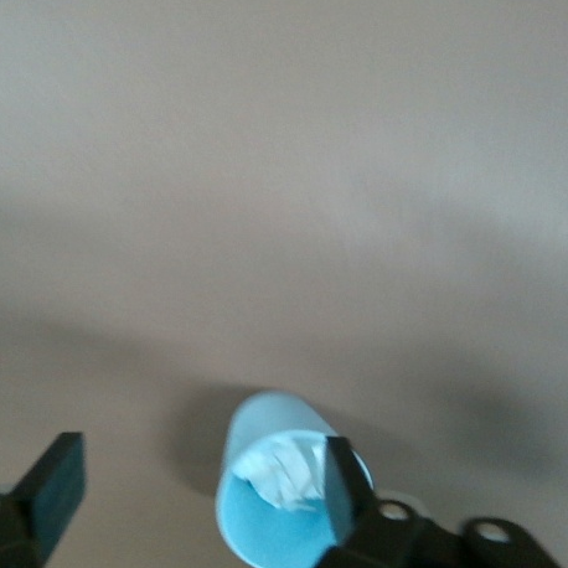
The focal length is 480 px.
Q: How far does the hand need to go straight ahead to be even with the bright cup?
(a) 0.034 meters
(b) 0.069 meters
A: (b) 0.069 meters
Q: hmm, the bright cup... left of my hand or right?
(a) right
(b) left
A: (a) right
